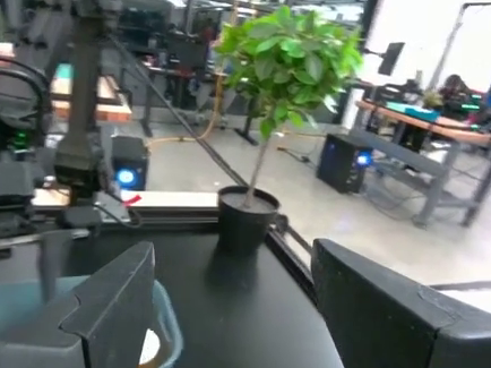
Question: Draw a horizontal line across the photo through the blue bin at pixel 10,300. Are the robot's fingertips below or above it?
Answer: above

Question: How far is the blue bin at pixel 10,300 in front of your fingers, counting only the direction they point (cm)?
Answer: 24.5 cm

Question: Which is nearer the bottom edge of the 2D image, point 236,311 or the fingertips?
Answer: point 236,311

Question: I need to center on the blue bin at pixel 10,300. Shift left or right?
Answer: left

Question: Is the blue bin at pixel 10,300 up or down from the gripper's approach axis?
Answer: down

